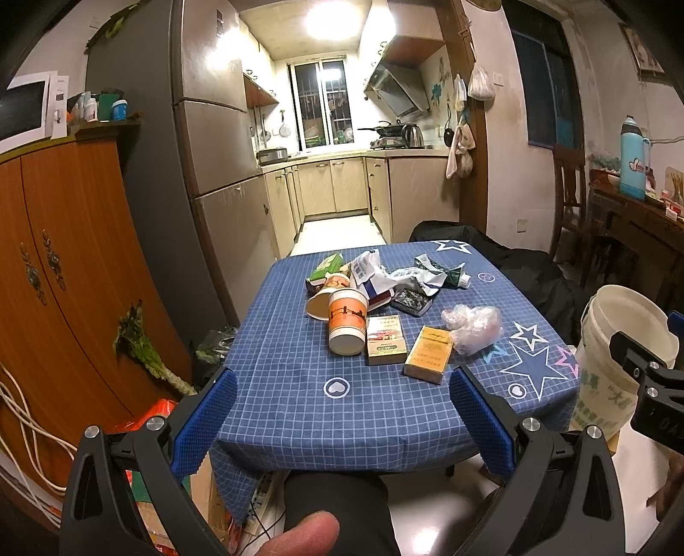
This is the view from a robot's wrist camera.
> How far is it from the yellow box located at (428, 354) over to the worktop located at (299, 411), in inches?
7.5 inches
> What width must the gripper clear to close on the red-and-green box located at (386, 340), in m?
0.055 meters
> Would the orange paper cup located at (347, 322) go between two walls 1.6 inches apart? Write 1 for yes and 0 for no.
0
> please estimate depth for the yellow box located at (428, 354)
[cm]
34.2 centimeters
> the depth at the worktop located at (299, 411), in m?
0.314 meters
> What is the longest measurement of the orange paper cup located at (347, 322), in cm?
10.7 centimeters
